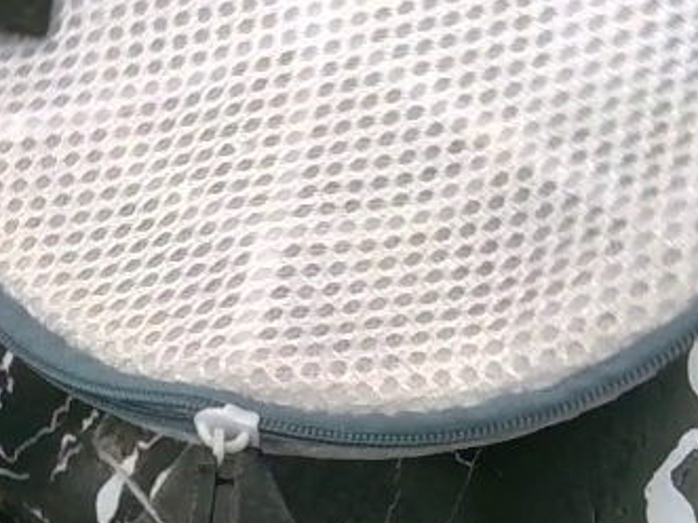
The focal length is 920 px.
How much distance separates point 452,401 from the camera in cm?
14.2

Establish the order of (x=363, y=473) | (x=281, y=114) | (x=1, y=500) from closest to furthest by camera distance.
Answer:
(x=281, y=114) < (x=363, y=473) < (x=1, y=500)

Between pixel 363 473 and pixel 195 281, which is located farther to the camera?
pixel 363 473

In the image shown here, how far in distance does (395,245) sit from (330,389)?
0.027 meters

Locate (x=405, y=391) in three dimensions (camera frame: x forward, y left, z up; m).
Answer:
(0.143, -0.009, -0.020)

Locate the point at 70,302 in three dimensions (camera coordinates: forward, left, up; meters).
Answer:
(0.158, 0.049, -0.007)

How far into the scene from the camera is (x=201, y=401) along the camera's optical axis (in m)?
0.146

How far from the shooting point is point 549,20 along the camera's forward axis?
0.523 ft

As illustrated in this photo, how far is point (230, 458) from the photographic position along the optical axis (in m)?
0.131

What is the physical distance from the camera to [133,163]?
0.166 meters

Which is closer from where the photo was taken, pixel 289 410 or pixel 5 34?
pixel 289 410

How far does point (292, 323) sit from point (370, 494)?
130mm

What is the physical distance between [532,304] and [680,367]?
0.126 meters

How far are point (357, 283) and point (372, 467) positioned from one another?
12.9 cm

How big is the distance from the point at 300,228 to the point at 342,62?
31mm

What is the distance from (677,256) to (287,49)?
0.075 meters

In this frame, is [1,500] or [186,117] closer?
[186,117]

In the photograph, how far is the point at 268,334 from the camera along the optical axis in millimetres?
150

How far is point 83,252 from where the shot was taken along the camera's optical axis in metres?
0.161

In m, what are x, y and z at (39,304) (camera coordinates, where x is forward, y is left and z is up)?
(0.158, 0.055, -0.008)

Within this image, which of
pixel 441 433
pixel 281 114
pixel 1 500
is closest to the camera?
pixel 441 433

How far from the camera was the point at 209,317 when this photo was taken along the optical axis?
0.153 m

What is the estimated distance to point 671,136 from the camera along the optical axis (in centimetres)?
14.7
